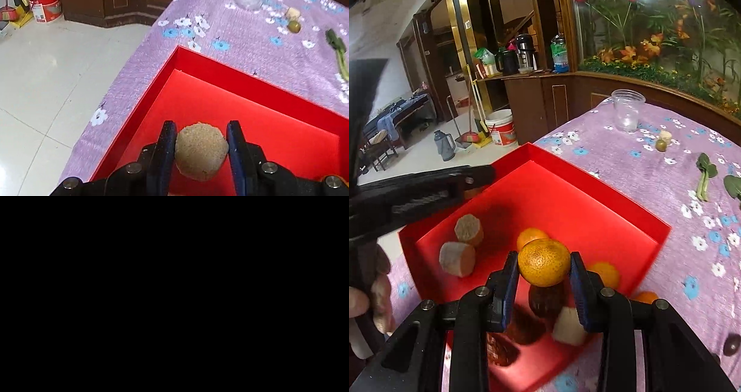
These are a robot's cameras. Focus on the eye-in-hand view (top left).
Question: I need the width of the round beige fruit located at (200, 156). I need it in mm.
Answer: 28 mm

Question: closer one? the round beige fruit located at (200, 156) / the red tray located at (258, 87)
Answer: the round beige fruit

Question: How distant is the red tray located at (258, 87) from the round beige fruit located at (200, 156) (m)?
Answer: 0.132 m

